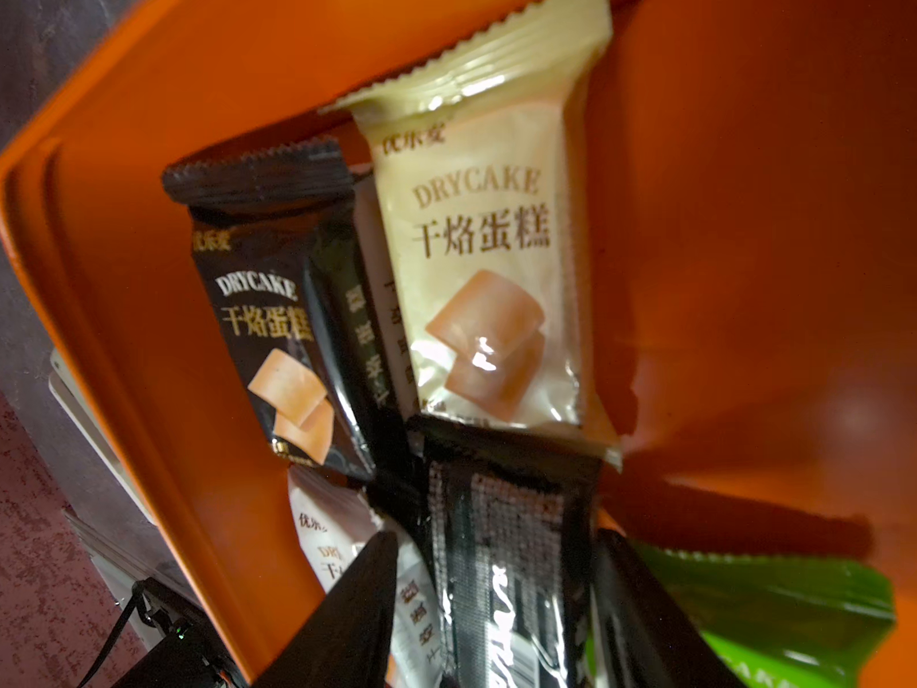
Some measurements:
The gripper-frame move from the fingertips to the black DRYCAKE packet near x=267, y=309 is five centimetres left, five centimetres up and two centimetres forward.
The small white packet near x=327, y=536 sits five centimetres from the gripper's fingertips.
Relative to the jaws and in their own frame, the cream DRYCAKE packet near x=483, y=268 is zero centimetres left, six centimetres up and one centimetre forward.
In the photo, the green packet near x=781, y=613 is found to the right of the gripper.
